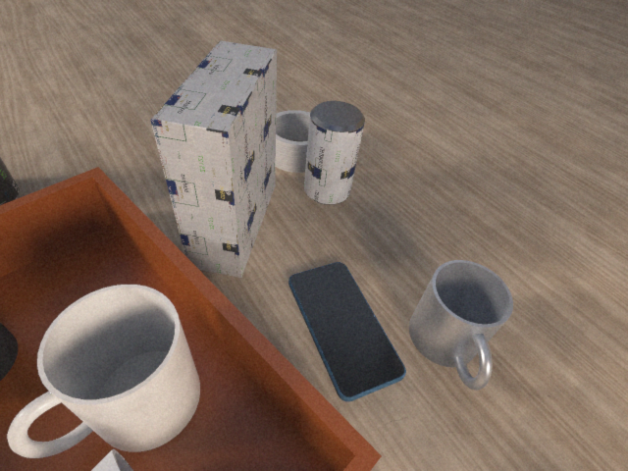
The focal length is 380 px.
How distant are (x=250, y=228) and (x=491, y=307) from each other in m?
0.263

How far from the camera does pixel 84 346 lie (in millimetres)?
296

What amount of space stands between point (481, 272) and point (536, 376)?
0.398 ft

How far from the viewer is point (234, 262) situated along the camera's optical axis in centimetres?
41.4

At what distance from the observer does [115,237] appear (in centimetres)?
45.3

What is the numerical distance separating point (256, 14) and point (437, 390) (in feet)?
3.242

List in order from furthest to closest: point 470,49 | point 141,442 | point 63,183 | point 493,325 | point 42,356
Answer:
point 470,49 → point 63,183 → point 493,325 → point 141,442 → point 42,356

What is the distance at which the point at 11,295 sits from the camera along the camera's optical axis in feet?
1.282

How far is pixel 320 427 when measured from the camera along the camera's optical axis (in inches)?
10.96

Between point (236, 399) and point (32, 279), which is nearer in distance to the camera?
point (236, 399)

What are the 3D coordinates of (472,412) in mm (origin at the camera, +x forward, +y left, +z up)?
(354, -146, -163)

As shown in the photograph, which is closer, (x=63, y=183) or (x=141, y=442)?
(x=141, y=442)

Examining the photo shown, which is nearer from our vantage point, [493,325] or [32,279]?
[493,325]

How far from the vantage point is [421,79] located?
813 mm

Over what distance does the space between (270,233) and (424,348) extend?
22.5 centimetres

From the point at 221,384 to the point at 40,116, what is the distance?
0.543 metres

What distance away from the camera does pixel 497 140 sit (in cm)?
67.5

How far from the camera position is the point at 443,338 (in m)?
0.353

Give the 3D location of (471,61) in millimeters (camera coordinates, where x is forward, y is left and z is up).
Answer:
(903, -370, 409)

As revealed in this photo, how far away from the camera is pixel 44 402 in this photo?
240 mm

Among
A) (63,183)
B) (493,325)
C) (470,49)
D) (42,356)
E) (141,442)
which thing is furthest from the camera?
(470,49)

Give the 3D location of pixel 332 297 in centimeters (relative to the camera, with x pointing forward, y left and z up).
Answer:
(41.6, -2.0, -6.7)

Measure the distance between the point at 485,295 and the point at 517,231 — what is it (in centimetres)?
19.0
